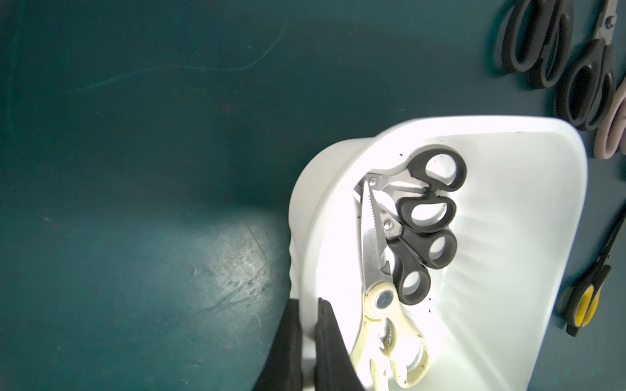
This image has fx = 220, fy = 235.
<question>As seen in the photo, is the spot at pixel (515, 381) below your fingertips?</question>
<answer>yes</answer>
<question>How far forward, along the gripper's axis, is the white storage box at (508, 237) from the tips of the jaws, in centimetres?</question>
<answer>5.6</answer>
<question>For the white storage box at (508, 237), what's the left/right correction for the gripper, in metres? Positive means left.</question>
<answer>-0.134</answer>
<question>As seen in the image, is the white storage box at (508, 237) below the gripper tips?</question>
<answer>no</answer>
